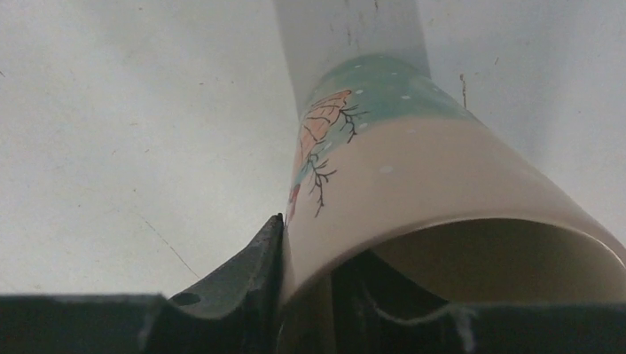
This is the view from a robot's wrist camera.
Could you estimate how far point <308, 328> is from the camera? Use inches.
Approx. 4.4 inches.
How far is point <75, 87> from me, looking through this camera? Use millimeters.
Approx. 196 millimeters.
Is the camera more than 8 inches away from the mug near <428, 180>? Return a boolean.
False
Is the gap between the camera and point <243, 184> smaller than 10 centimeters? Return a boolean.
False
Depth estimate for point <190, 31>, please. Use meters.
Approx. 0.183 meters.
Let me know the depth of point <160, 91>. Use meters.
Approx. 0.198 meters.
